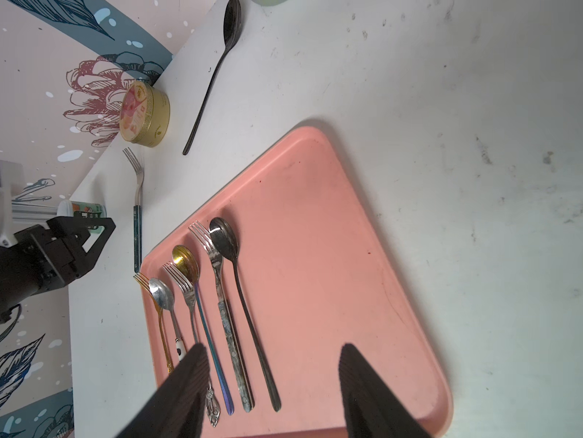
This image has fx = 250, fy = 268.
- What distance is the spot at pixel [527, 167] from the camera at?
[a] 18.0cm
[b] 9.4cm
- [a]
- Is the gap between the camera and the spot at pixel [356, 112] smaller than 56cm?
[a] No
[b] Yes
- [b]
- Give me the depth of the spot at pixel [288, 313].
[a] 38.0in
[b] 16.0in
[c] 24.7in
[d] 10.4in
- [d]
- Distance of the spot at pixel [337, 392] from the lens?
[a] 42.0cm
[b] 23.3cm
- [b]
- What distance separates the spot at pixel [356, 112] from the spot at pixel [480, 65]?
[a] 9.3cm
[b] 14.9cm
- [a]
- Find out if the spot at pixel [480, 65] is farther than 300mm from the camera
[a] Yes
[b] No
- [b]
